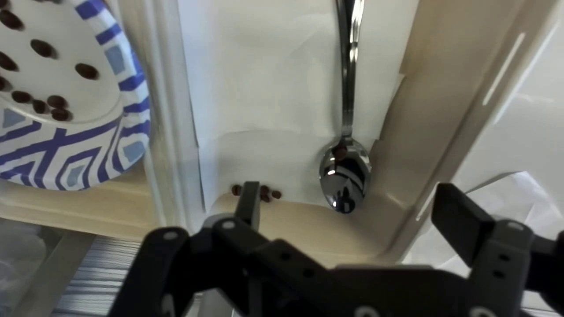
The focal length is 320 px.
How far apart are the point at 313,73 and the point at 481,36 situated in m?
0.083

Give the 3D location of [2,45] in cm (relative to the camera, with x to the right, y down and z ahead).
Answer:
(-15.3, -6.2, 17.6)

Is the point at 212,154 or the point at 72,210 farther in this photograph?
the point at 72,210

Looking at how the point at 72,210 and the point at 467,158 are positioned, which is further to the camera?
the point at 72,210

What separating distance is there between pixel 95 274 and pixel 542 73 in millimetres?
327

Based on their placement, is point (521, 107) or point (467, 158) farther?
point (521, 107)

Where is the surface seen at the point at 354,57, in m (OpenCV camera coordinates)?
(0.039, -0.056, 0.177)

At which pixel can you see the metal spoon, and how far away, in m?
[348, 92], 0.189 m

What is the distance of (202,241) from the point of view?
11.3 cm

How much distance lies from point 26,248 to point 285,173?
22.6cm

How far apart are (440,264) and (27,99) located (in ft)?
1.136

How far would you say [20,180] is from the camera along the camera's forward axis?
7.75 inches

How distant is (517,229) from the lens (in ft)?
0.367

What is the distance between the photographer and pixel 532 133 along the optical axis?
21.1 cm

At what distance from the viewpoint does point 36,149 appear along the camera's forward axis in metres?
0.202

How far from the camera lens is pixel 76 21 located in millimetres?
164

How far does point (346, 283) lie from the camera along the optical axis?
8.6 cm

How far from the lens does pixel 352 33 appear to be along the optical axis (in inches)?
6.69
